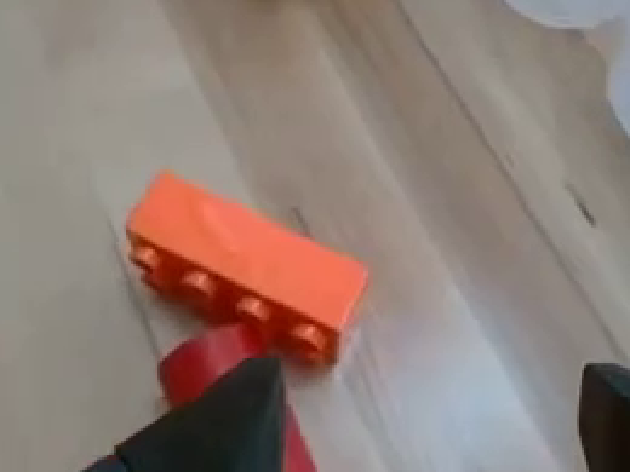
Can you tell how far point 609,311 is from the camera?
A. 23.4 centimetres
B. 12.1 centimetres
A

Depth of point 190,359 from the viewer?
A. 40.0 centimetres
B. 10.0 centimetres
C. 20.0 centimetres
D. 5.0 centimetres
C

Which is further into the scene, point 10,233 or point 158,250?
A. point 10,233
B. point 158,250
A

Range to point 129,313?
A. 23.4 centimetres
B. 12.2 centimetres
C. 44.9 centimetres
A

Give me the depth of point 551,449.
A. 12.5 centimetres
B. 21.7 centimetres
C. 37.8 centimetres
B

